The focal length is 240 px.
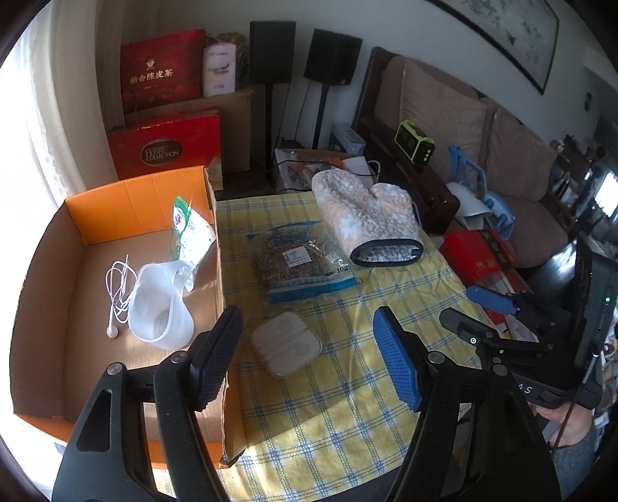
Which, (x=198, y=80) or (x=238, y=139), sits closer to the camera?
(x=198, y=80)

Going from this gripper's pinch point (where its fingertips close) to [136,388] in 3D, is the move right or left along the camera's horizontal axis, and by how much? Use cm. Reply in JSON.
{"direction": "left", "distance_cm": 6.4}

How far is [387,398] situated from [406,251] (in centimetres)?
21.3

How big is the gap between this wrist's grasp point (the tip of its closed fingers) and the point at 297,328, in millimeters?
110

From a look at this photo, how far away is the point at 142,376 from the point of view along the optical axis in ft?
0.216

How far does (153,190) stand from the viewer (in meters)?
0.249

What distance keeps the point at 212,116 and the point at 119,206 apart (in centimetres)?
34.5

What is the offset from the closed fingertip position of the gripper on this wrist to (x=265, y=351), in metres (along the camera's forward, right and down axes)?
(0.079, -0.040, 0.064)

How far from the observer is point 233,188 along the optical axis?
2.186ft

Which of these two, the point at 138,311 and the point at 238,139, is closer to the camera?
the point at 138,311

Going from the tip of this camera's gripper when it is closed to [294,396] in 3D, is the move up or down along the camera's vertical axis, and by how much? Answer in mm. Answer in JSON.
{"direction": "down", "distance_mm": 106}

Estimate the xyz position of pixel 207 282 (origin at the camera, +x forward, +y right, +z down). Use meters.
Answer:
(0.258, -0.116, 0.039)

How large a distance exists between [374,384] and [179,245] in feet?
0.858

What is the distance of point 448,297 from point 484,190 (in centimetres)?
80.8

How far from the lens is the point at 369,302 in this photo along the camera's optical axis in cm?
27.6

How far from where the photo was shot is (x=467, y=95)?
0.787 metres

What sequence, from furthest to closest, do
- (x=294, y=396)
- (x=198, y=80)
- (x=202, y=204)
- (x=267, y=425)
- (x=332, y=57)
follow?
(x=332, y=57), (x=198, y=80), (x=202, y=204), (x=294, y=396), (x=267, y=425)

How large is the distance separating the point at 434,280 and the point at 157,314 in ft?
1.195

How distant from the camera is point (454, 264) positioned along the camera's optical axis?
0.407m

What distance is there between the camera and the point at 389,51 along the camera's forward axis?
745 mm

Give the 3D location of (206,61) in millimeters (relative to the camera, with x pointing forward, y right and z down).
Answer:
(451, -270, -502)

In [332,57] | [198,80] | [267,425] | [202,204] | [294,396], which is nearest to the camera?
[267,425]

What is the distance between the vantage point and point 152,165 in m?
0.498

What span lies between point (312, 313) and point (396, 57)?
1.051 m

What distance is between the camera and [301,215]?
36.2 centimetres

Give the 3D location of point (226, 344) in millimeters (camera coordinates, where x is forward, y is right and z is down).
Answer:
(93, -35, 41)
